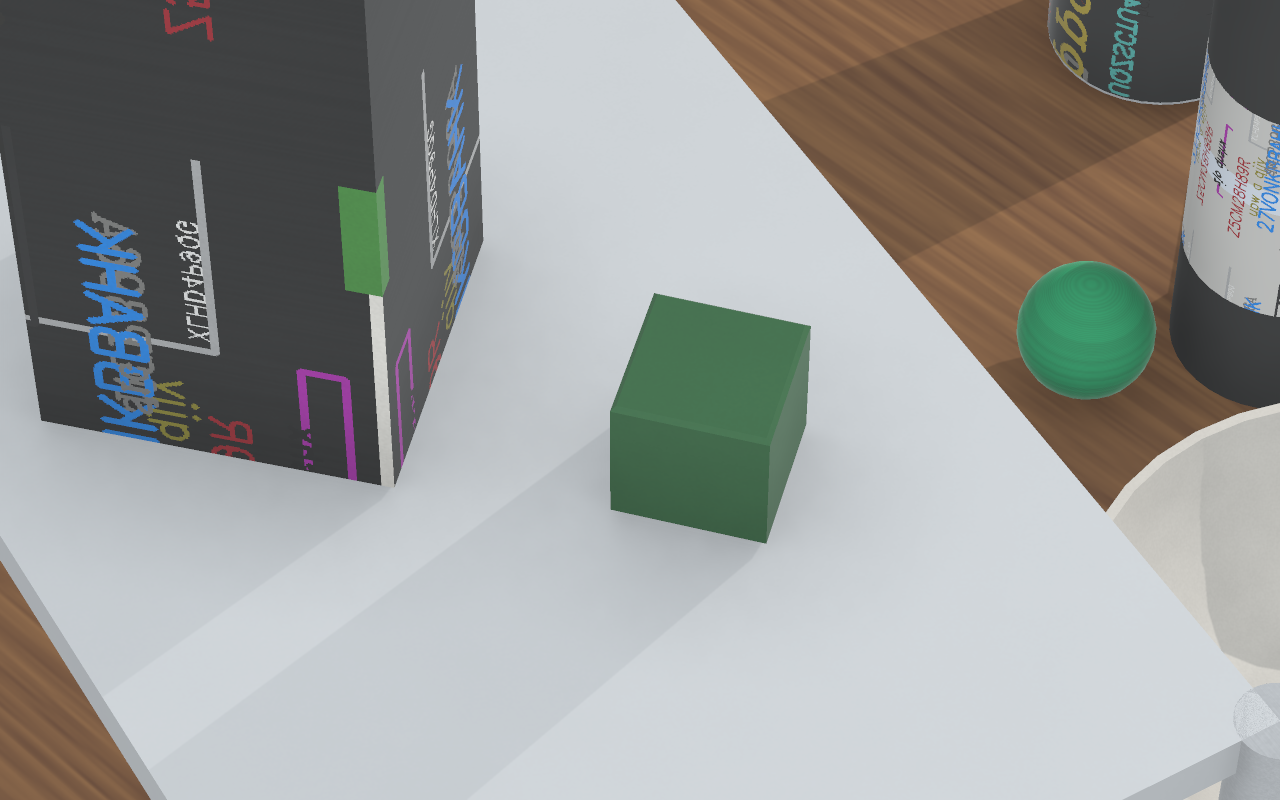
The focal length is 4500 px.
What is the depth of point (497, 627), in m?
0.896
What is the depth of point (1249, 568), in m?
1.242
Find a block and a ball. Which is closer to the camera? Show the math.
Block: pixel (709, 417), depth ≈ 88.9 cm
Ball: pixel (1086, 330), depth ≈ 127.1 cm
Comparison: 88.9 < 127.1
Closer to the camera: block
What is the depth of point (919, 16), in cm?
140.2
